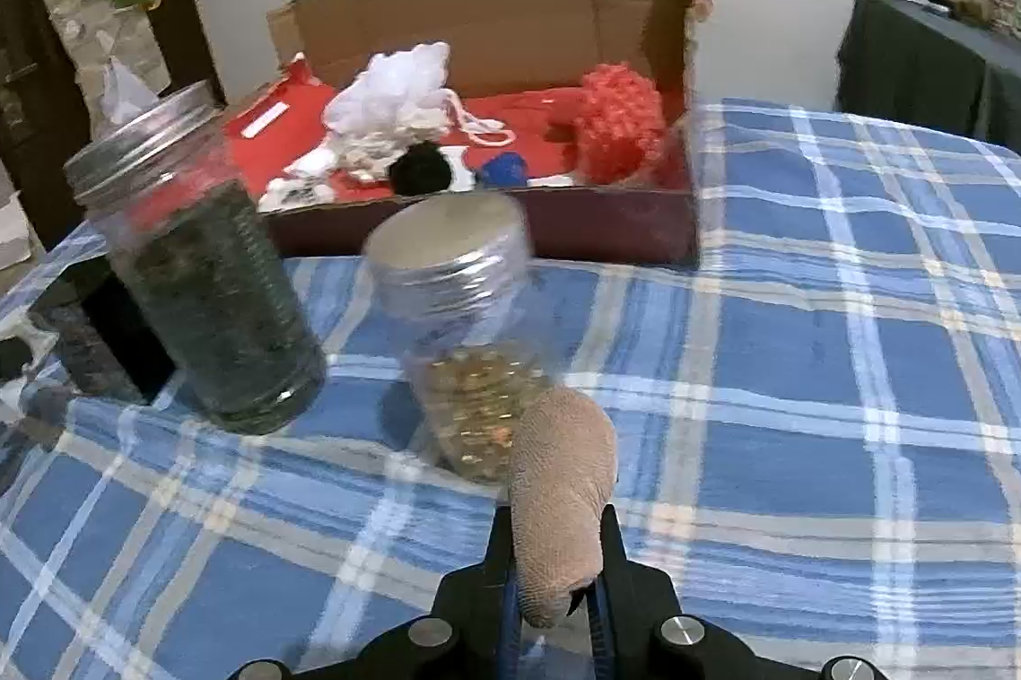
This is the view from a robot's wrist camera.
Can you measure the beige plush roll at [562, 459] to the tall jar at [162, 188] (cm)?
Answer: 14.0
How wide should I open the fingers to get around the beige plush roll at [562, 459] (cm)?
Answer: 1.7
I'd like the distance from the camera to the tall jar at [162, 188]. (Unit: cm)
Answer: 12.9
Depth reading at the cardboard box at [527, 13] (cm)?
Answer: 37.6
